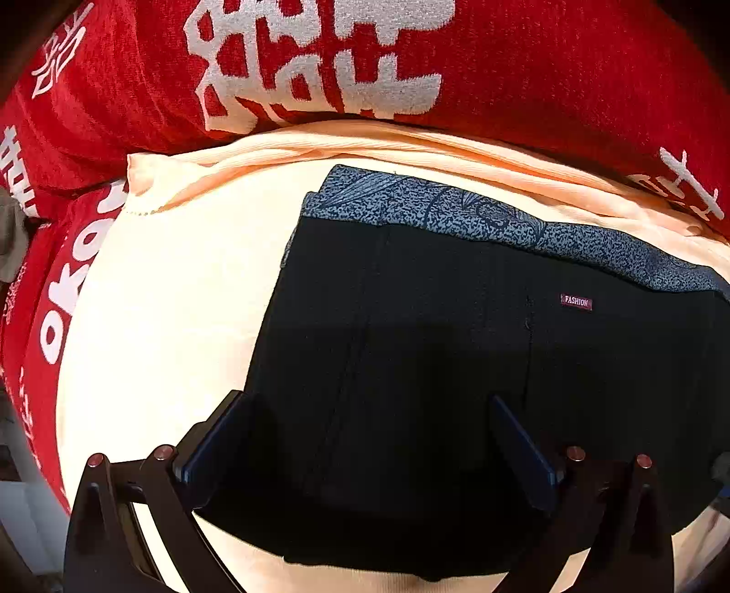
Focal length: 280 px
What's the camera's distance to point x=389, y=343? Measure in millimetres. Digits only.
125
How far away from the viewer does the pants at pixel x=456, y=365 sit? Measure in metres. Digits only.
0.121
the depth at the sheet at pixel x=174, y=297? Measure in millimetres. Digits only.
143
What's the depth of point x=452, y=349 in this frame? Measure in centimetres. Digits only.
12.3
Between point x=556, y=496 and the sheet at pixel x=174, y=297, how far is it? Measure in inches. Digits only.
7.9
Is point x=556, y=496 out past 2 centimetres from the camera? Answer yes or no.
yes
